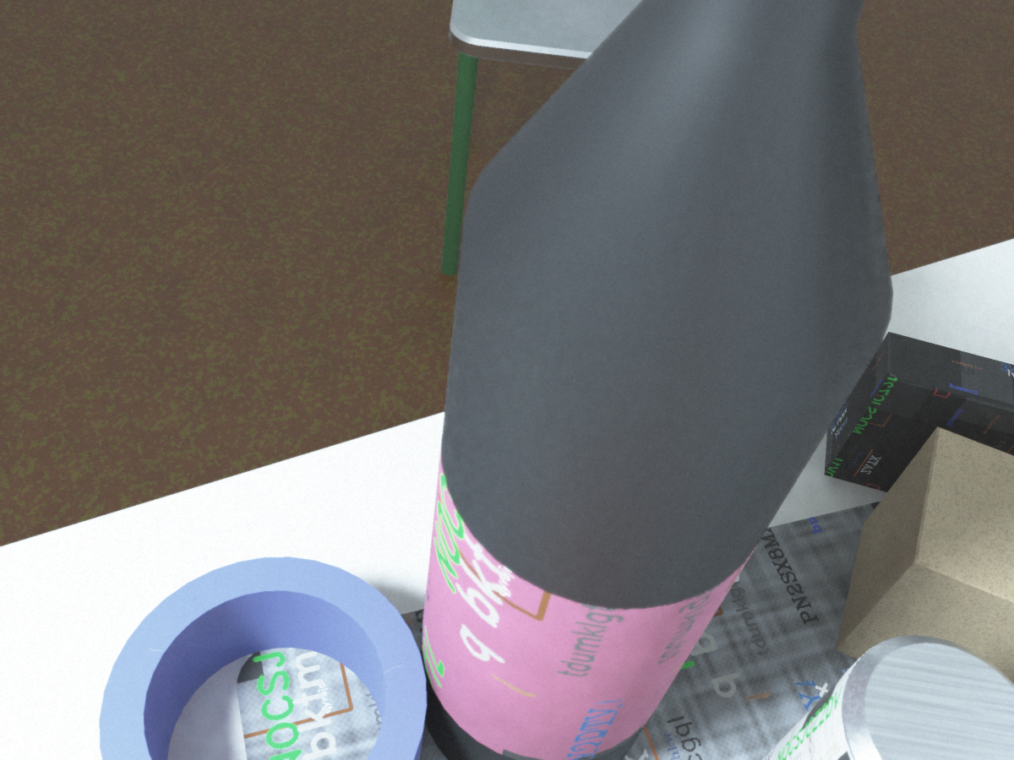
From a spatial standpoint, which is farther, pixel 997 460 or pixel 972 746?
pixel 997 460

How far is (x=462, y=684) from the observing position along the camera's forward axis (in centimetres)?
30.5

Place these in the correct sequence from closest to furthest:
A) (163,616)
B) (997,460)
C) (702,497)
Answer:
(702,497) → (163,616) → (997,460)

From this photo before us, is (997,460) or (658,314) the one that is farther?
(997,460)

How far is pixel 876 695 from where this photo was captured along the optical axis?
25.1 cm

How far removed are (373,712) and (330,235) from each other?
144.3cm

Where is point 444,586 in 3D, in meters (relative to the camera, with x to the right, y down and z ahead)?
(-0.018, 0.058, 0.281)

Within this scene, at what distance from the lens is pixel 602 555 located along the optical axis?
0.709 feet

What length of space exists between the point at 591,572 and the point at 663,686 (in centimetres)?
9.5

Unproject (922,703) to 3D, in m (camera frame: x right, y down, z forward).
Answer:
(0.105, 0.082, 0.251)

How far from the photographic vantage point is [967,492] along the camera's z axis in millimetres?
367

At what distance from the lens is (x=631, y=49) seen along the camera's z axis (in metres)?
0.16

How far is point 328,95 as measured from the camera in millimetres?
1982

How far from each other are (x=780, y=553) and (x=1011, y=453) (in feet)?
0.34

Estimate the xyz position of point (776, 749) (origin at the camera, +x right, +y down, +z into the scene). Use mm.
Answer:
(83, 113, 304)

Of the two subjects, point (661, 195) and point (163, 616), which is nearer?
point (661, 195)

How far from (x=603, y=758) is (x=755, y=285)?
8.65 inches

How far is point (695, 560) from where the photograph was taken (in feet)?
0.72

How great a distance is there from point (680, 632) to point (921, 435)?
0.21 meters

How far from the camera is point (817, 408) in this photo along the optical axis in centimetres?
18.4

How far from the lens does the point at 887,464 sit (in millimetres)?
442

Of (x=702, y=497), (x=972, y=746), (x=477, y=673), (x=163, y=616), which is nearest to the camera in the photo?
(x=702, y=497)

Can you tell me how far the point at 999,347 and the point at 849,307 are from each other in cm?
40.2
